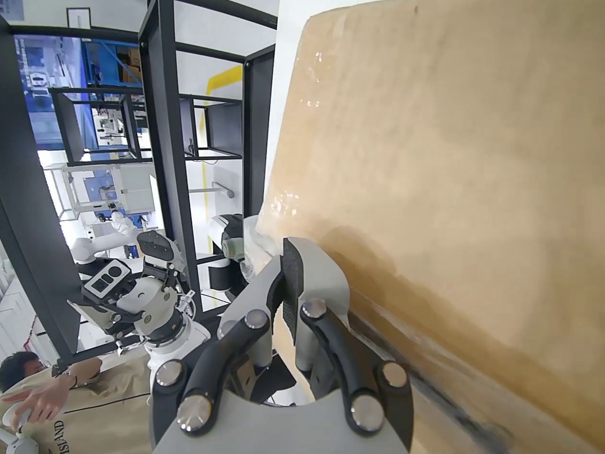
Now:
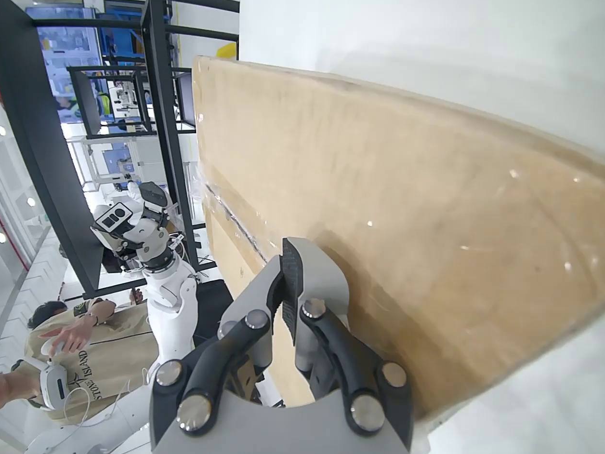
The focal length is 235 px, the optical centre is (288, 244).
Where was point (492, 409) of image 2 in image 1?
out of view
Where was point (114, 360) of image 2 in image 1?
[96, 437]
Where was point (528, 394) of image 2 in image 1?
out of view
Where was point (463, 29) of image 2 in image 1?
out of view
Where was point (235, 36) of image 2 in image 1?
[241, 57]
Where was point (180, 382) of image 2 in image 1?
on the gripper
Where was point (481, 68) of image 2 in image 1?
out of view
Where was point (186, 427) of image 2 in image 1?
on the gripper
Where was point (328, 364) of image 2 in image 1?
on the gripper
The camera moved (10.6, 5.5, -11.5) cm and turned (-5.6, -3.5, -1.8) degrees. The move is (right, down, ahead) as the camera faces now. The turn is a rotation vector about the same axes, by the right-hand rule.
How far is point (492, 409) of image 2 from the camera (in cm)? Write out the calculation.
Match in image 1: out of view, so can't triangulate
Depth by eye ≈ 20.2 cm
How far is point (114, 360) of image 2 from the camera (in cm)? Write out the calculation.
Match in image 1: (96, 437)
Lens distortion: too large to triangulate
Depth by eye ≈ 87.1 cm
